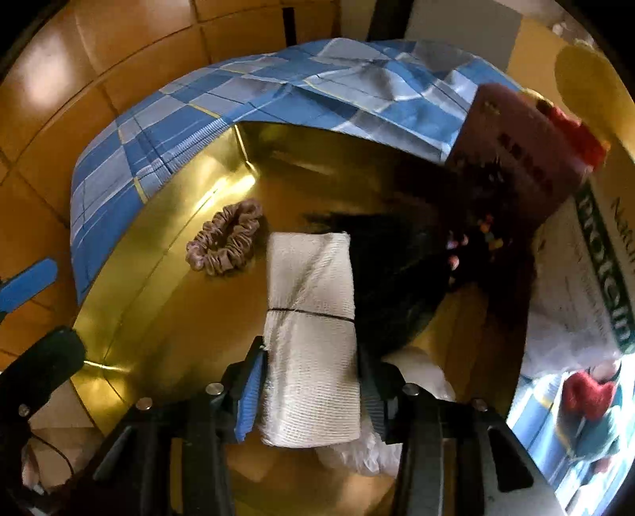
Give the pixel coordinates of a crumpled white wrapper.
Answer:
(421, 369)

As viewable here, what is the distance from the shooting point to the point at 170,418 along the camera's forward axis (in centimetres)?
6.3

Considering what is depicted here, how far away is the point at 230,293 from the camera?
17.7 centimetres

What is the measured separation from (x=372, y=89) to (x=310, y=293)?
0.371 metres

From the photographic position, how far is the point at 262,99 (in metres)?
0.302

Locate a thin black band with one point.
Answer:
[313,313]

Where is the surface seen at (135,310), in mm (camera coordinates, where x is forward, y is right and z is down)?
(175, -158, 30)

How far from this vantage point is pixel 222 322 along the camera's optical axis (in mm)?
168

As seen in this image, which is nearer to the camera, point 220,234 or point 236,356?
point 236,356

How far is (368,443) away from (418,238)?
0.375 feet

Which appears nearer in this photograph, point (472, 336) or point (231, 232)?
point (472, 336)

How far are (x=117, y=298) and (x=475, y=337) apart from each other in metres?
0.286

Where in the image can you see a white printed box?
[587, 270]

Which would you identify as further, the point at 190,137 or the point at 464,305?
the point at 190,137

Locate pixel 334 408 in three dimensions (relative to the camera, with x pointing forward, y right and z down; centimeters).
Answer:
(9.8, 1.0, 5.9)

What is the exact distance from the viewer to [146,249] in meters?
0.174

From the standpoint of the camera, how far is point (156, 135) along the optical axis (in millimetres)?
307

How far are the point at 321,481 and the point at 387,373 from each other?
10.2 cm

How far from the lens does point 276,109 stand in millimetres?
285

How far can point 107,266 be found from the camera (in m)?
0.140
